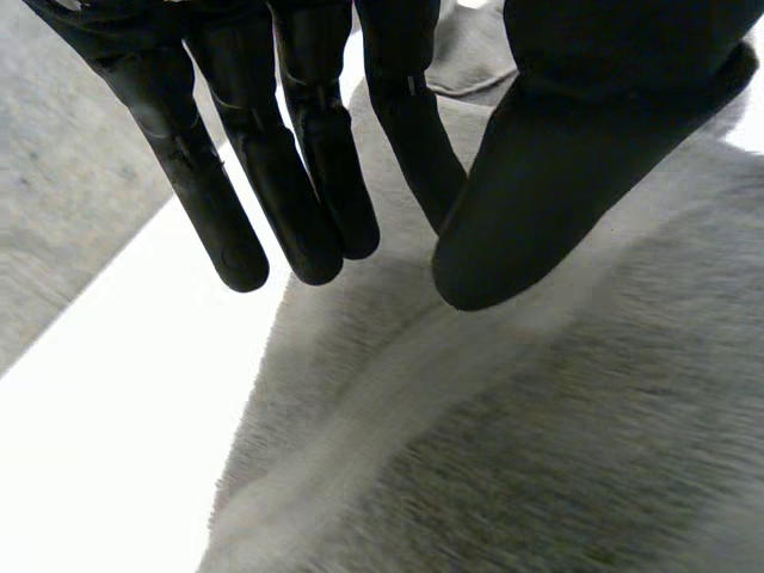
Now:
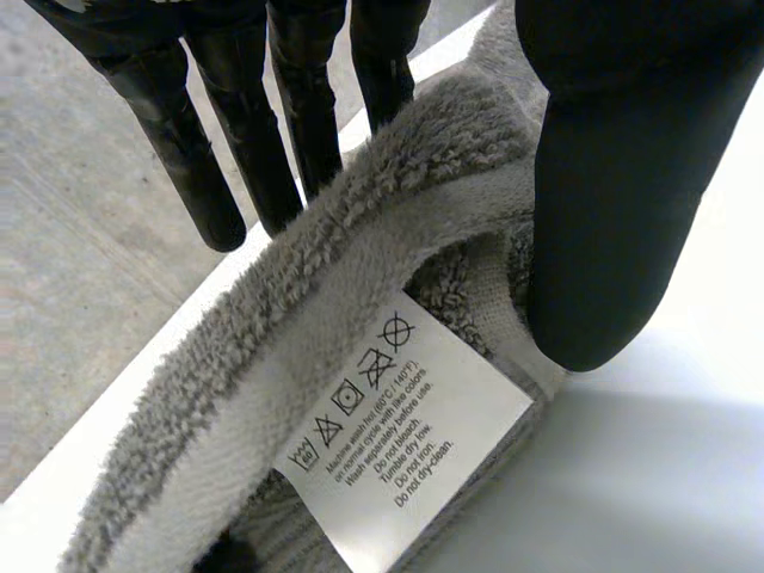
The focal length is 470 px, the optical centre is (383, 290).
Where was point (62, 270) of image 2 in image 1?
out of view
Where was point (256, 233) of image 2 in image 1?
[146, 233]
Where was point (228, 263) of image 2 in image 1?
[117, 263]
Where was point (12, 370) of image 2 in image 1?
out of view
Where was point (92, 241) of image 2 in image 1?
out of view
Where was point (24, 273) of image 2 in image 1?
out of view
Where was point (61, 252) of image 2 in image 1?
out of view
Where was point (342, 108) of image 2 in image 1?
hidden
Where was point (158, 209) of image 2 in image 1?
[39, 210]
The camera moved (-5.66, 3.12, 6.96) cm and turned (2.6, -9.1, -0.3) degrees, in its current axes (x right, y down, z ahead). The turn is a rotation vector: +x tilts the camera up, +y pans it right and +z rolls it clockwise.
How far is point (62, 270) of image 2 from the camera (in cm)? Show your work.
Same point in image 1: out of view, so can't triangulate
Estimated depth: about 58.0 cm
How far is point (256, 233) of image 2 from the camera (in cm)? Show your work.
Same point in image 1: (146, 233)
Lens distortion: small
Without the rotation = (146, 233) rotated by (-2.6, 9.1, 0.3) degrees = (234, 257)
Disparity in y = 257 - 233 = 24 px
Pixels from centre = 257 - 290 = -33 px
Depth = (focal length * move down - pixels from centre * move ahead) / disparity = (470 * 3.12 - (-33) * 6.96) / 24 = (1466.4 - (-229.68)) / 24 = 1696.08 / 24 = 70.7 cm
